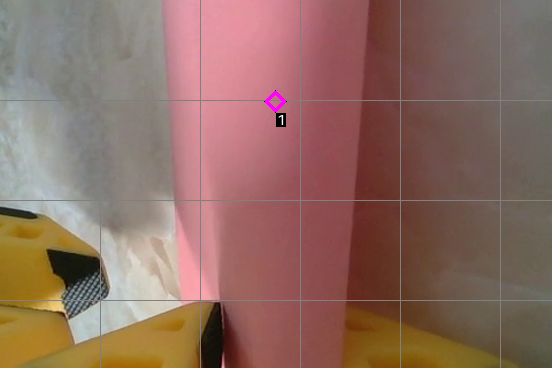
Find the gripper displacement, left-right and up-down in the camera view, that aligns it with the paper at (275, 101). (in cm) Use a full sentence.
To face the paper at (275, 101) head-on, the hand should translate 0.1 cm to the right and 5.1 cm up.
